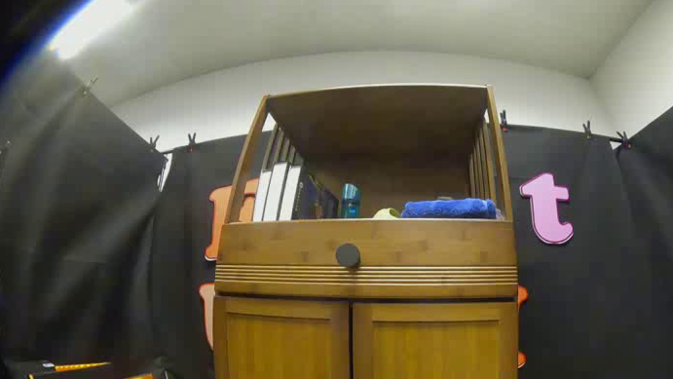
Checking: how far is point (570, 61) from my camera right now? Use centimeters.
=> 219
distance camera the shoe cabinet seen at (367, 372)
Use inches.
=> 16
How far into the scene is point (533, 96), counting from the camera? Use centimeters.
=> 213
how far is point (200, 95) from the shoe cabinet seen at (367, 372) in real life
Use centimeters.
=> 272
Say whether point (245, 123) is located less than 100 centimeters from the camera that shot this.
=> no
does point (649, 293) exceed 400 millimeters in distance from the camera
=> yes
